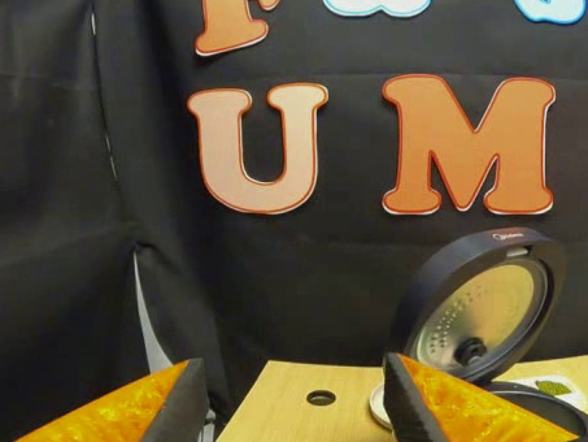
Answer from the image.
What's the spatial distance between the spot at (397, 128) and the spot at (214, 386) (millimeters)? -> Just about 949 millimeters.
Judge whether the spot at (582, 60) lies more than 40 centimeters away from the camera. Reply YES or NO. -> YES
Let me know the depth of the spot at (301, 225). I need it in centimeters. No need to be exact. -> Somewhere near 90 centimeters.
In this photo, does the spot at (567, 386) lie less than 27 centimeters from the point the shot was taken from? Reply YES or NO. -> NO
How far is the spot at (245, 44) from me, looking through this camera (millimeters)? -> Looks like 831 millimeters.
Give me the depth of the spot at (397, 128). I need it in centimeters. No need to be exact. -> It's about 79 centimeters away.
